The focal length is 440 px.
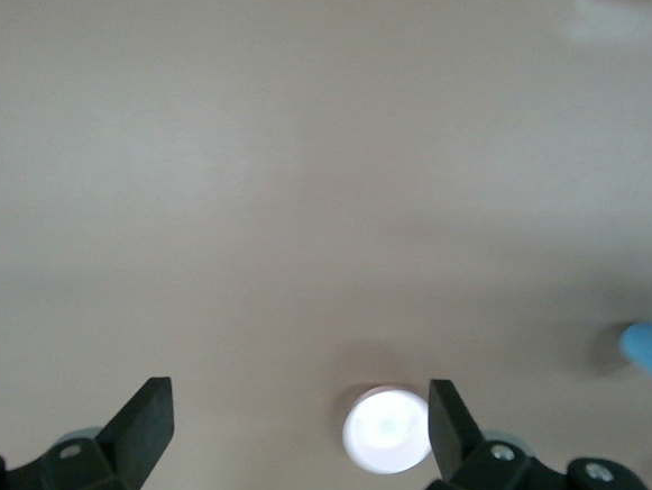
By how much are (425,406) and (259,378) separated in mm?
236

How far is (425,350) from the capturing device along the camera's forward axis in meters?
0.613

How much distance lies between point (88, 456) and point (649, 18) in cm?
74.1

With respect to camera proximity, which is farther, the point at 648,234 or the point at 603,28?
the point at 648,234

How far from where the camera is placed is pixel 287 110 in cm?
57.0

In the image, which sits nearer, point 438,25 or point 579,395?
point 438,25

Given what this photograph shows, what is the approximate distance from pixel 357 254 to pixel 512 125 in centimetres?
26.9

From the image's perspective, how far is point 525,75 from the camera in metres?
0.565

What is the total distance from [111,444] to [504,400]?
0.622 m

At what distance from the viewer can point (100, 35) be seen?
0.557 meters

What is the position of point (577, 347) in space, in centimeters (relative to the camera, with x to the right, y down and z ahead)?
(36.0, 14.7, 61.9)

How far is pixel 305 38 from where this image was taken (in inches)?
21.99

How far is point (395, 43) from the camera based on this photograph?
22.02 inches

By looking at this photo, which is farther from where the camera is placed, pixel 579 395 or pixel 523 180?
pixel 579 395

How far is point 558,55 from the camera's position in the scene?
22.11 inches

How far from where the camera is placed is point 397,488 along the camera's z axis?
2.103ft

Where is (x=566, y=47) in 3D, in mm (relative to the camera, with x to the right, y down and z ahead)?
(314, -258, 560)

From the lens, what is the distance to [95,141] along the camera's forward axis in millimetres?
574

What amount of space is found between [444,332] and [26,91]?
0.647 m

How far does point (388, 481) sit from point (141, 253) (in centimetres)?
48.3

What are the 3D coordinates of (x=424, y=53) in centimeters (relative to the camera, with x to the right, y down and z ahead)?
(12.9, -24.9, 56.1)
